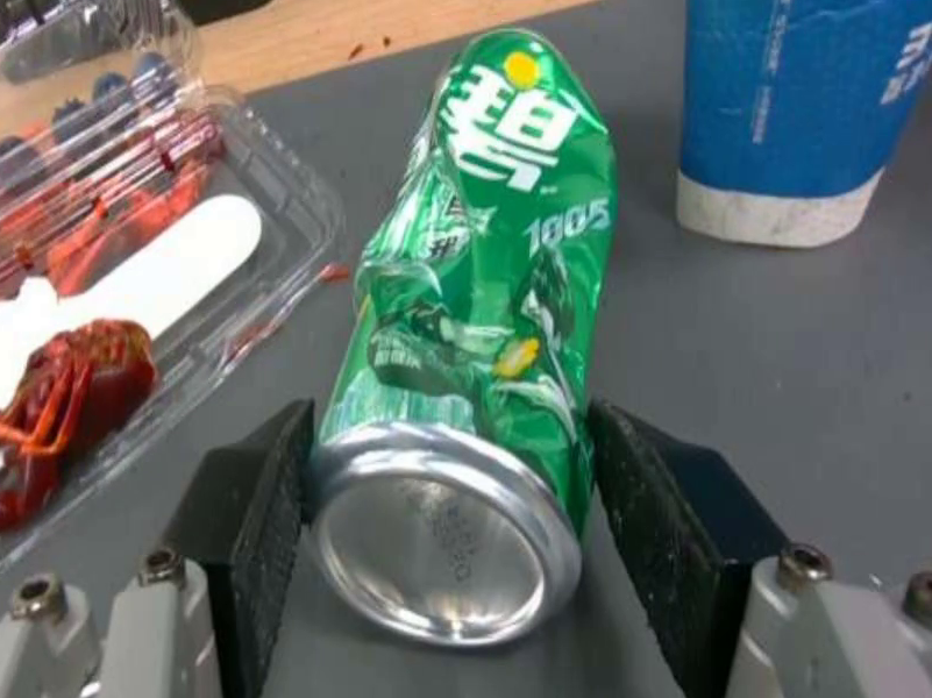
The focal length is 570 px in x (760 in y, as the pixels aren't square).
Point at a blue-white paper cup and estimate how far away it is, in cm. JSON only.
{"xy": [805, 85], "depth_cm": 15.4}
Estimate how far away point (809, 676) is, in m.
0.074
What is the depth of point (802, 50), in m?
0.148
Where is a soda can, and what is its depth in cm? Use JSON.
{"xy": [452, 454], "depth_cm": 10.8}
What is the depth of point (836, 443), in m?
0.147
